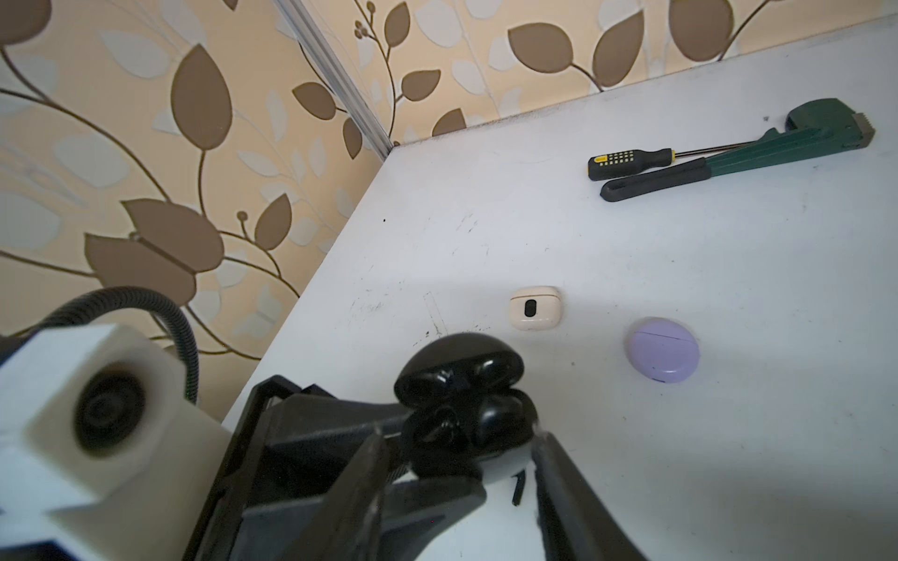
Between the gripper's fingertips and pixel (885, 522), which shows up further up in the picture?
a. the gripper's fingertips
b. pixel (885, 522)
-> a.
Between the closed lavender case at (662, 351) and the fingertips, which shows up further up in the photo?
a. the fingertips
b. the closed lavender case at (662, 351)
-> b.
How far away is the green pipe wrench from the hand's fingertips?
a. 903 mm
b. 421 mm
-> b.
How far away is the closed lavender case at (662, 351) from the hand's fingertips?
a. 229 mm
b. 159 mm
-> a.
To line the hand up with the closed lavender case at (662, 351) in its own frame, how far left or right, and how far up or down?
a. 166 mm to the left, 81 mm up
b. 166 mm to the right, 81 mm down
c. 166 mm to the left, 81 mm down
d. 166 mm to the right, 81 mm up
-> b.
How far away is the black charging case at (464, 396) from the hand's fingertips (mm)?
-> 20 mm.
